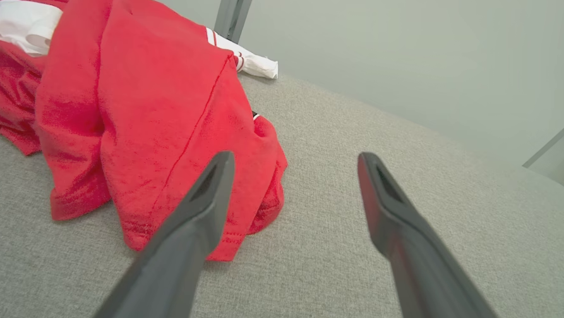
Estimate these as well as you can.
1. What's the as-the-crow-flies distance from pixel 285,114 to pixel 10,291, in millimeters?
271
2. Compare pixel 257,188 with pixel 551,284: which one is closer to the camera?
pixel 257,188
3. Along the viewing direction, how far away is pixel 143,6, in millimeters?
319
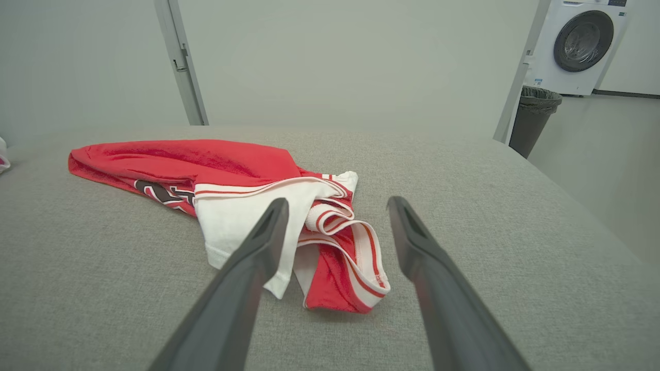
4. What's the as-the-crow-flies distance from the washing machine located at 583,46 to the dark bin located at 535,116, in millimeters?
2176
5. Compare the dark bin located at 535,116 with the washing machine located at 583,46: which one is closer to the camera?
dark bin
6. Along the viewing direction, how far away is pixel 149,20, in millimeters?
682
